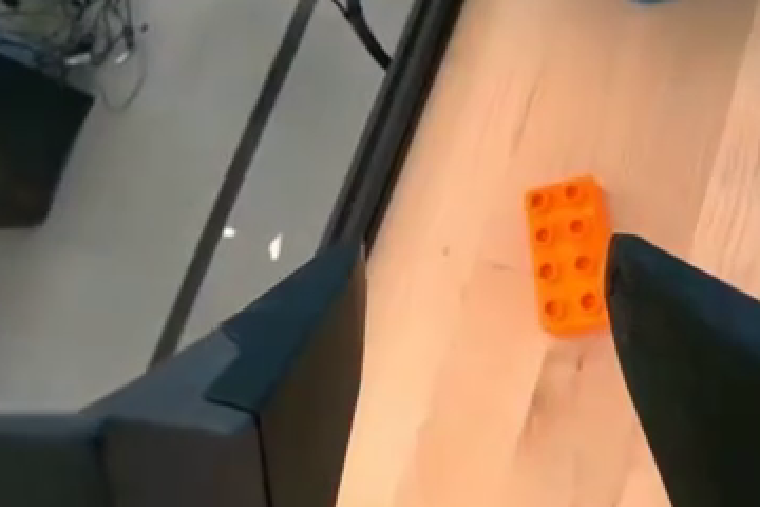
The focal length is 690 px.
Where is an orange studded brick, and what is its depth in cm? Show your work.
Position in the image: (571, 256)
Opposite edges: (564, 180), (580, 336)
Apparent span = sqrt((580 - 564)**2 + (336 - 180)**2) = 157 px
Real span ~ 6.6 cm
Depth = focal length * real span / apparent span = 690 * 6.6 / 157 = 29.0 cm
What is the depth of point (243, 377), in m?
0.06
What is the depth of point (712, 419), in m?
0.07
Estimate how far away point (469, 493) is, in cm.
29.5
